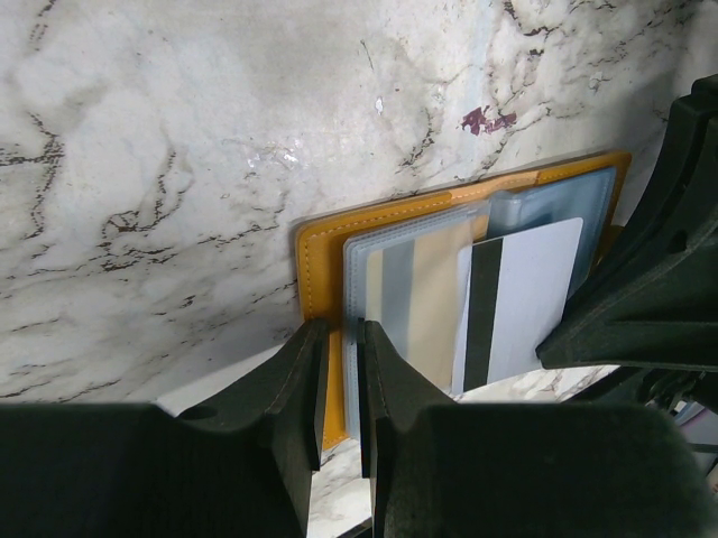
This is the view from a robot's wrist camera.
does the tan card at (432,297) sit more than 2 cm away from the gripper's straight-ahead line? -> Yes
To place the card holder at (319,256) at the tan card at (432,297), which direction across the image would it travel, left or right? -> Right
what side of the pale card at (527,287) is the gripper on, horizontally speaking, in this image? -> Left
